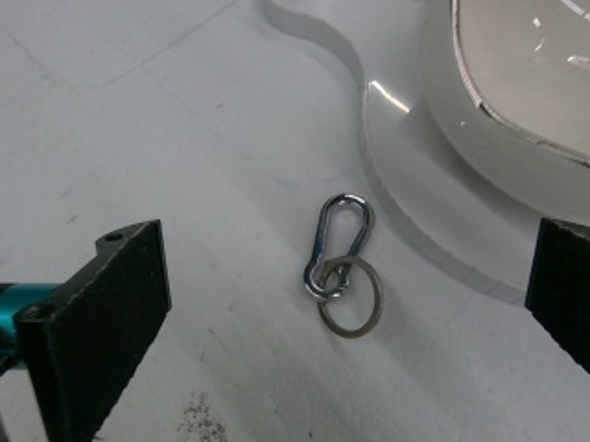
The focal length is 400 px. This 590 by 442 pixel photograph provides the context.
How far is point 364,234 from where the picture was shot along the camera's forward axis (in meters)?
0.168

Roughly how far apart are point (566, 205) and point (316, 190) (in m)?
0.096

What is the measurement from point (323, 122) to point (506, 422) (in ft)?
0.476

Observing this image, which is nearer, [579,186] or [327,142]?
[579,186]

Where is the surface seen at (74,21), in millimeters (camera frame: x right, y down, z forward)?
(-131, -119, 239)

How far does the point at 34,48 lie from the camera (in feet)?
0.757

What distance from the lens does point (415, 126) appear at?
0.174 metres

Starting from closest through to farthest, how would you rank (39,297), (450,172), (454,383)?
(39,297), (454,383), (450,172)

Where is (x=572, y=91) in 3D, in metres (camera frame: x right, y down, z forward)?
(0.118, -0.055, 0.167)

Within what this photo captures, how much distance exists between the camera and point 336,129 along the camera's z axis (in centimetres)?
19.4

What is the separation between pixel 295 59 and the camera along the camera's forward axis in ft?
0.706

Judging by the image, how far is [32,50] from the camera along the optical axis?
0.230 metres

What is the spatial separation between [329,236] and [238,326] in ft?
0.171

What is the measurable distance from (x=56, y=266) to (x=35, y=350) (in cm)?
13.1

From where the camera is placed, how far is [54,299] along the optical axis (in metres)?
0.065

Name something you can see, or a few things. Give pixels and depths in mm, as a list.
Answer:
- carabiner [336, 244]: 169 mm

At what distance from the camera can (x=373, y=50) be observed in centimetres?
19.5

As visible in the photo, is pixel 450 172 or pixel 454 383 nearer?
pixel 454 383
